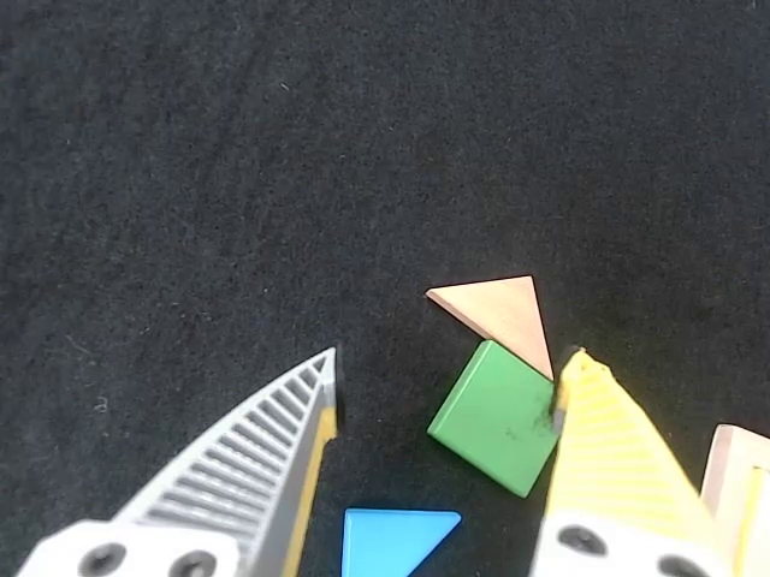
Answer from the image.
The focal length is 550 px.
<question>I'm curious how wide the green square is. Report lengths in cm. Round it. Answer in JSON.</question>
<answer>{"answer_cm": 4}</answer>
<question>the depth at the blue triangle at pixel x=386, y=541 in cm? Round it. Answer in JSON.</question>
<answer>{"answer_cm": 16}</answer>
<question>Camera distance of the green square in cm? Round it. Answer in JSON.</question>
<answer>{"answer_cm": 17}</answer>
